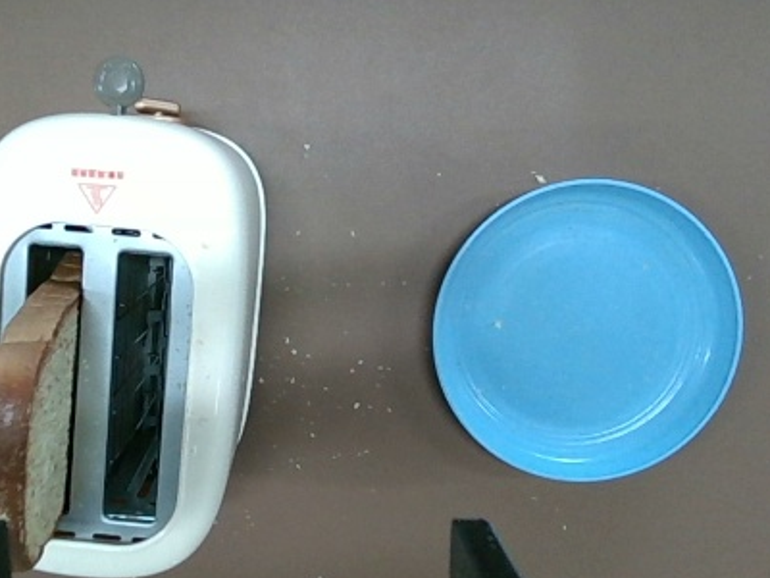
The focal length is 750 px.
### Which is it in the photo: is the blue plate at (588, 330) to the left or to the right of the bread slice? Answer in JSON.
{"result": "right"}

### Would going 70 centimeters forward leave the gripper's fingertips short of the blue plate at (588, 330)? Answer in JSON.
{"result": false}

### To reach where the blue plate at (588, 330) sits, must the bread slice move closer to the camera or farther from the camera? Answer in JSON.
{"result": "farther"}

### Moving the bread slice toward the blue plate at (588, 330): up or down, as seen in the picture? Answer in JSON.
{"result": "up"}

